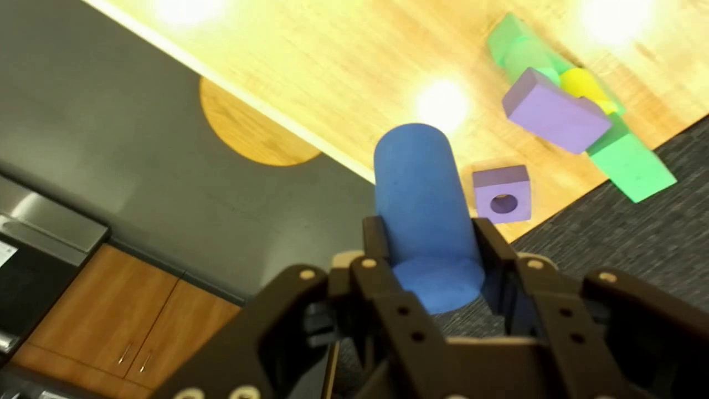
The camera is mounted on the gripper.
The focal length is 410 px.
Q1. If a laser pointer's dot moved from the green block at (631, 165) to the blue cylinder at (422, 206) on a screen displaying this picture, would it travel right or left?
A1. left

Q2. Approaching the green block at (631, 165) to sweep it apart from the blue cylinder at (422, 206): come at it from the left or right, in camera terms?
A2. left

